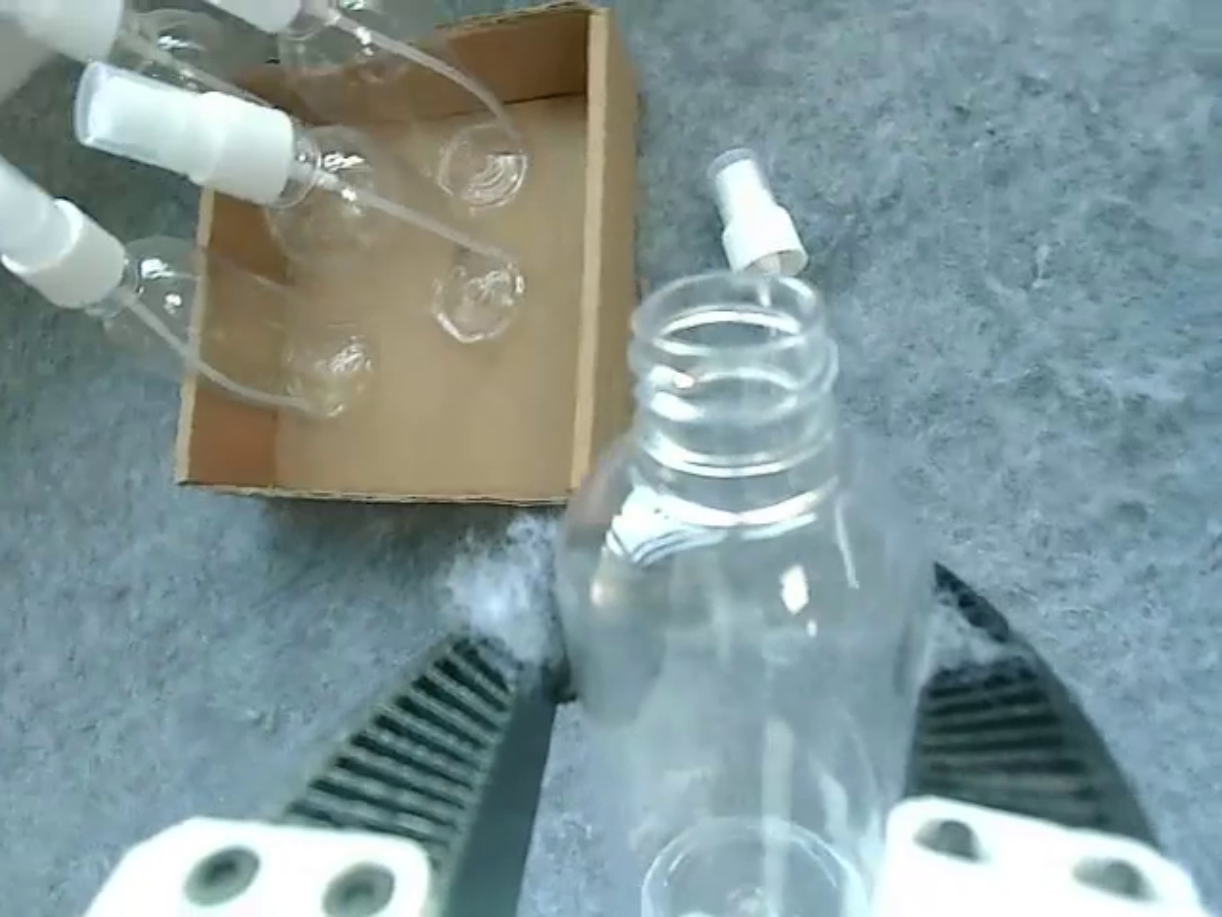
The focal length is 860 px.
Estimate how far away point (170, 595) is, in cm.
33.9
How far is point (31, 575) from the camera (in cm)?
36.6
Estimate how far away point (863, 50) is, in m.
0.268
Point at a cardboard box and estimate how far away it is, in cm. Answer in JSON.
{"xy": [506, 419], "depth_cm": 29.6}
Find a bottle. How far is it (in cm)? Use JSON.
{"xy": [277, 362], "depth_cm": 31.3}
